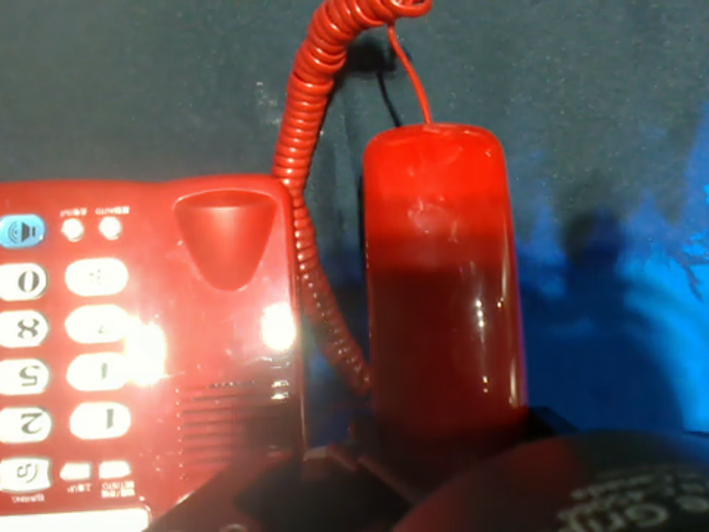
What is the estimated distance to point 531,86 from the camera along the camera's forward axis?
299mm

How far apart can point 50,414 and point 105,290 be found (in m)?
0.052

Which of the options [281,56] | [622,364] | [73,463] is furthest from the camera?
[622,364]

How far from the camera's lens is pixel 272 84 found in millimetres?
292

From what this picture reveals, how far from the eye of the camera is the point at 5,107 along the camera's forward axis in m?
0.286

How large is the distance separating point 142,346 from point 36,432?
52 mm

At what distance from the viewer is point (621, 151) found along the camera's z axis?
1.001ft

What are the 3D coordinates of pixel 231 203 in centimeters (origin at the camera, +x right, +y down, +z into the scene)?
(-5.1, -2.6, 27.5)

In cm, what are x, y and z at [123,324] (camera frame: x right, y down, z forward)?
(-9.2, 2.3, 26.3)

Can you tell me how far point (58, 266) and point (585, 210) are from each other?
229mm

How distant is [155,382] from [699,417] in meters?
0.251

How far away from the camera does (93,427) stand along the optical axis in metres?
0.259

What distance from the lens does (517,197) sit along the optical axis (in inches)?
11.99

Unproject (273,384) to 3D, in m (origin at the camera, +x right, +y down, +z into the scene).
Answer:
(-0.033, 0.048, 0.271)

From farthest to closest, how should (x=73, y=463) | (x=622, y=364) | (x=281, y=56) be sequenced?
(x=622, y=364)
(x=281, y=56)
(x=73, y=463)

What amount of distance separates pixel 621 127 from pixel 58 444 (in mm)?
273

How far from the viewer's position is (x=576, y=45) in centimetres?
29.8

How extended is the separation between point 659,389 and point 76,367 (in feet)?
0.855

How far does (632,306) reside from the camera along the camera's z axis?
314 millimetres

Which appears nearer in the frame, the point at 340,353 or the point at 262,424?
the point at 262,424

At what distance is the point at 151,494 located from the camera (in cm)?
26.1

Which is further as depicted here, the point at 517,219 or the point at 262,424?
the point at 517,219

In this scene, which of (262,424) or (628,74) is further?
(628,74)
